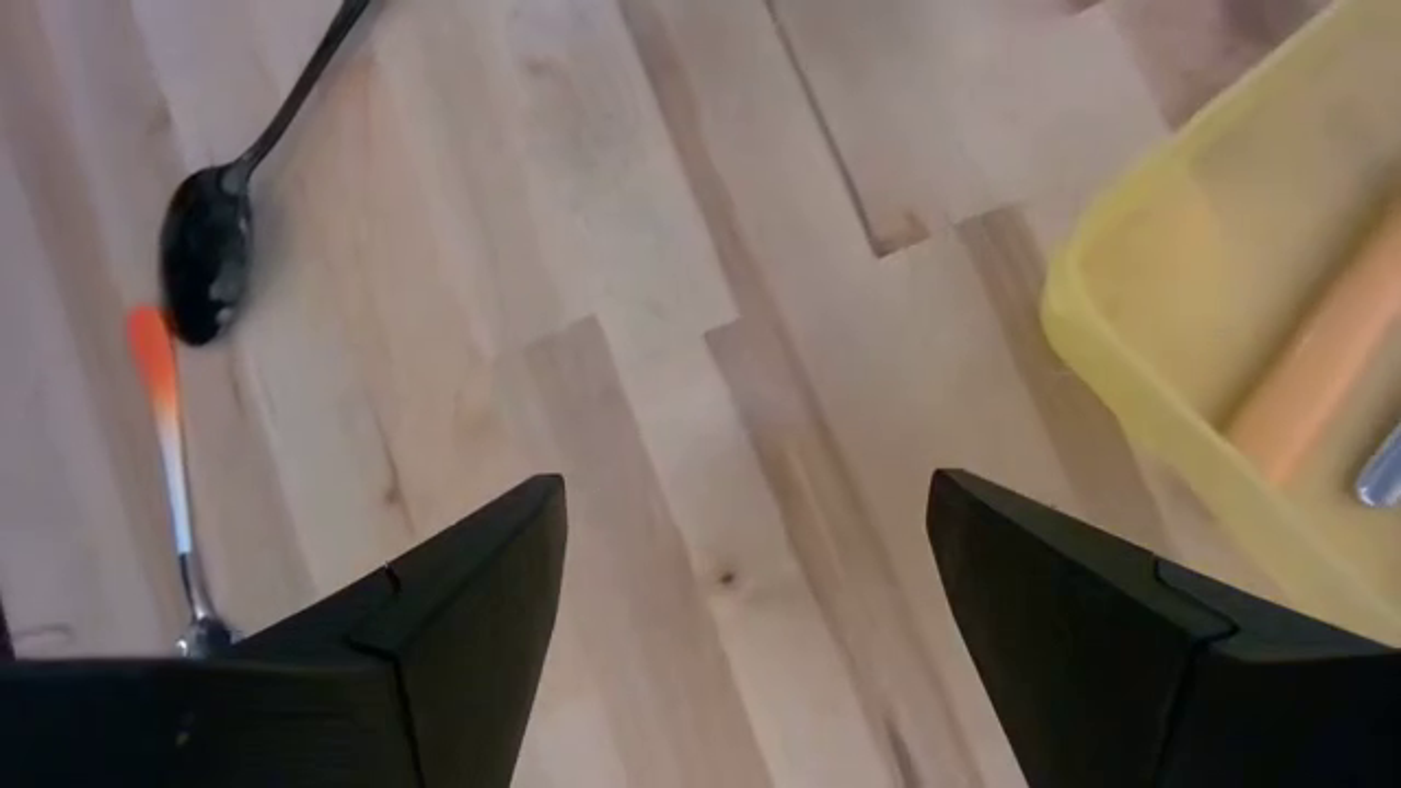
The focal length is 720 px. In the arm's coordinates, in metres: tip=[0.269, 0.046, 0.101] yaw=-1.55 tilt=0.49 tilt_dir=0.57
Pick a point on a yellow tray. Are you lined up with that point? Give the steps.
Yellow tray: pixel (1213, 241)
Where the gripper would land: (831, 469)
Gap right in the picture ~ 0.104 m
Gap up in the picture ~ 0.065 m
Picture right, in the arm's axes = (cos(yaw), sin(yaw)) = (cos(-1.55), sin(-1.55)) = (0.021, -1.000)
Picture up, in the arm's axes = (-sin(yaw), cos(yaw)) = (1.000, 0.021)
Move = gap right * picture right + gap up * picture up = 0.104 * (0.021, -1.000) + 0.065 * (1.000, 0.021) = (0.067, -0.103) m
New position = tip + move = (0.269, 0.046) + (0.067, -0.103) = (0.336, -0.057) m
Length of the move = sqrt(0.067**2 + (-0.103)**2) = 0.123 m
Lined up (within 0.02 m)? 0.123 >= 0.02, so no
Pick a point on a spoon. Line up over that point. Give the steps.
Spoon: pixel (206, 230)
Where the gripper would land: (831, 469)
Gap right in the picture ~ -0.217 m
Gap up in the picture ~ 0.083 m
Picture right, in the arm's axes = (cos(yaw), sin(yaw)) = (cos(-1.55), sin(-1.55)) = (0.021, -1.000)
Picture up, in the arm's axes = (-sin(yaw), cos(yaw)) = (1.000, 0.021)
Move = gap right * picture right + gap up * picture up = -0.217 * (0.021, -1.000) + 0.083 * (1.000, 0.021) = (0.078, 0.219) m
New position = tip + move = (0.269, 0.046) + (0.078, 0.219) = (0.347, 0.265) m
Length of the move = sqrt(0.078**2 + 0.219**2) = 0.232 m
Already lined up (within 0.02 m)? 0.232 >= 0.02, so no
